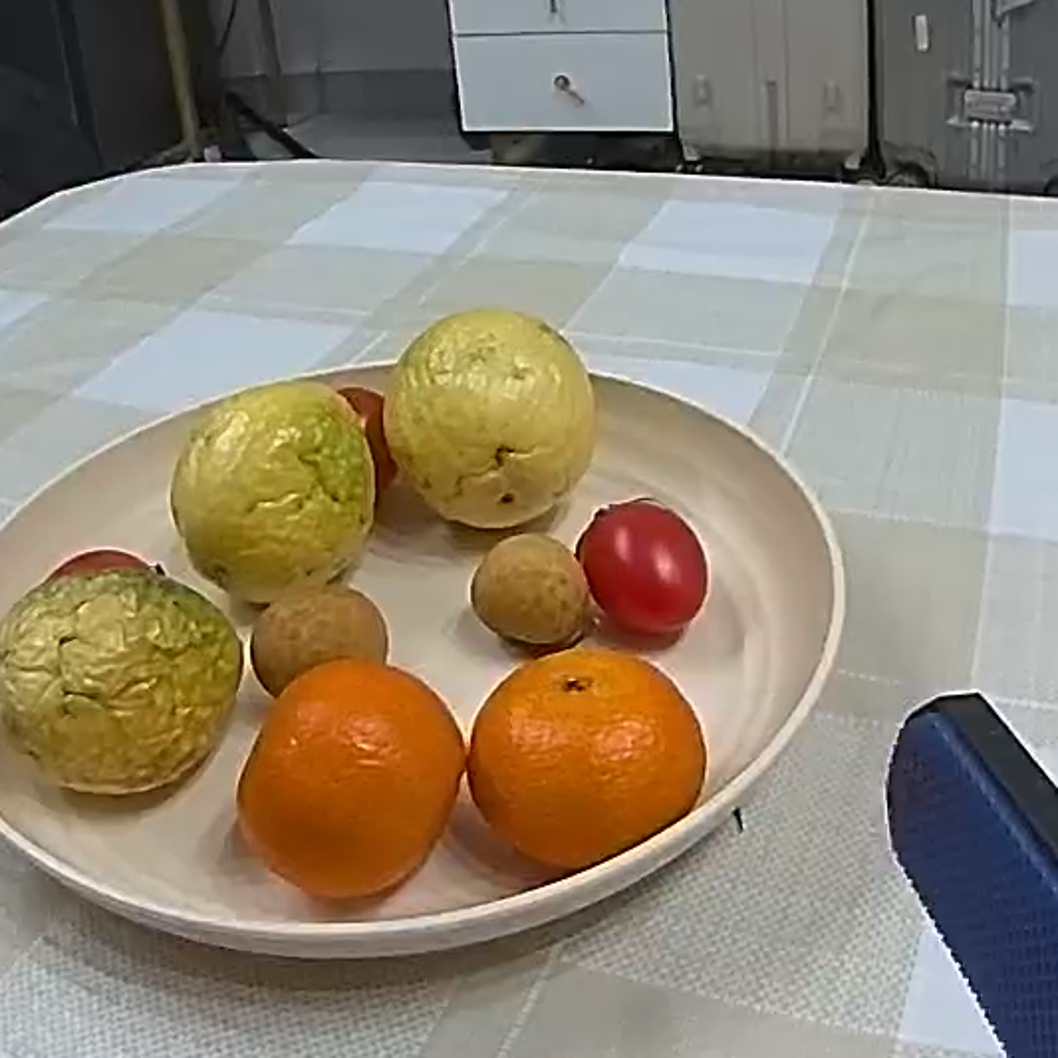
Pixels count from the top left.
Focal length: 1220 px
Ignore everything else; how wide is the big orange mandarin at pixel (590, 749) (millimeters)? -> ~44 millimeters.
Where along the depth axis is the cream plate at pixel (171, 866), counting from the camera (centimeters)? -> ~23.3 centimeters.
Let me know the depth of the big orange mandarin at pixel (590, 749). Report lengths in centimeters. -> ~20.9 centimeters.
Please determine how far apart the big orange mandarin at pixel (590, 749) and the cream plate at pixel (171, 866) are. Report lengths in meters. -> ~0.091 meters.
